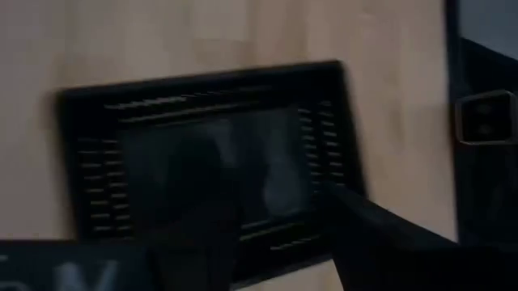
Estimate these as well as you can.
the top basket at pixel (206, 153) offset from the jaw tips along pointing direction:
4 inches.
